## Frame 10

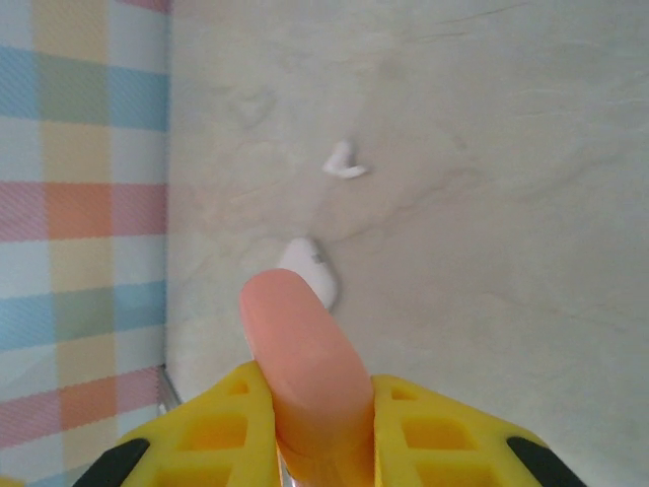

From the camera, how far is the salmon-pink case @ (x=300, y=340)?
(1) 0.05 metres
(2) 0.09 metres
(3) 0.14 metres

2

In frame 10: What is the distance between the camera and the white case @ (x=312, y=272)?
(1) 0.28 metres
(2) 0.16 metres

1

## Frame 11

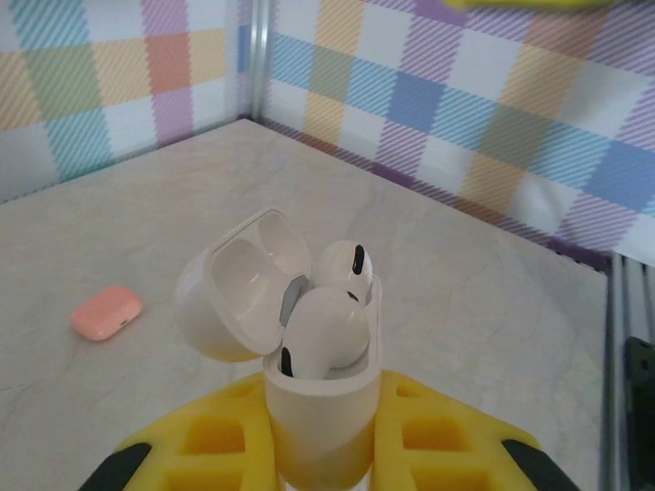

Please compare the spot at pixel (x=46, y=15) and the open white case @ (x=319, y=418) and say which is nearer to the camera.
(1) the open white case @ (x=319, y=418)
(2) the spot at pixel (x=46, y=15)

1

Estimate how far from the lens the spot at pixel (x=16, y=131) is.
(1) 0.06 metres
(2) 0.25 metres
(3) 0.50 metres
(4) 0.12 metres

3

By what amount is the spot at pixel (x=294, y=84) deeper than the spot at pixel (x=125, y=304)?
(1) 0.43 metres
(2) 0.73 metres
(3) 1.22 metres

1

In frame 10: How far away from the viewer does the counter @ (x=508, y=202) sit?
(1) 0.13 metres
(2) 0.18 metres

2

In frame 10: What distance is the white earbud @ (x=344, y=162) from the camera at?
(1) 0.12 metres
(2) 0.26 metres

2

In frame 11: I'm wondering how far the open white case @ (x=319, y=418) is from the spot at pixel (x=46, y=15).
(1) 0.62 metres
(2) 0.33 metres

1

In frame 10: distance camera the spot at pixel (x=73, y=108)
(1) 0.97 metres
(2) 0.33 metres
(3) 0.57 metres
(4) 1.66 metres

3

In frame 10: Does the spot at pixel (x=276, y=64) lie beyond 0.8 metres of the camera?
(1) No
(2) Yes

1

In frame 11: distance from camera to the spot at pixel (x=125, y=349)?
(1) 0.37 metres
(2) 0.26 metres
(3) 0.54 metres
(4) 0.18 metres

1

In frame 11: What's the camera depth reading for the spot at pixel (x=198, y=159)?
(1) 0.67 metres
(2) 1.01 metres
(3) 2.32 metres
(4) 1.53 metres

1

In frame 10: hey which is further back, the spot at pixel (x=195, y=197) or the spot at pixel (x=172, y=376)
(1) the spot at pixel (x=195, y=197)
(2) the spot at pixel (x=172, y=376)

2

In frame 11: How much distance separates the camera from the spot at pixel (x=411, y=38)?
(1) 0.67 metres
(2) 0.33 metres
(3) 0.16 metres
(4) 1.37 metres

1

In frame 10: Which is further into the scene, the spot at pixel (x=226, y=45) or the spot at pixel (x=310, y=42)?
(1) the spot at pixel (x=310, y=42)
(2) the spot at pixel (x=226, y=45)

2

